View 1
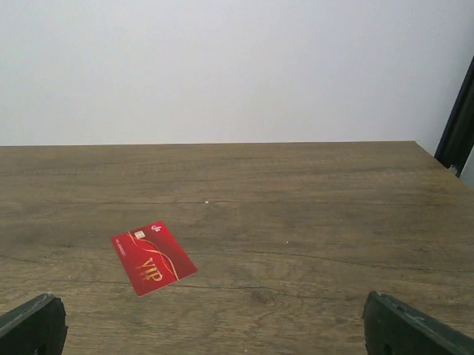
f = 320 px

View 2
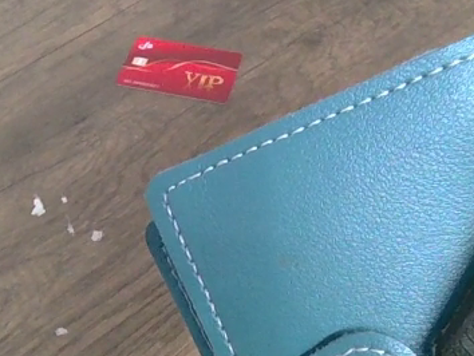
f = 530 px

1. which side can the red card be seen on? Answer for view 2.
left
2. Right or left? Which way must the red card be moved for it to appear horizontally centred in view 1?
right
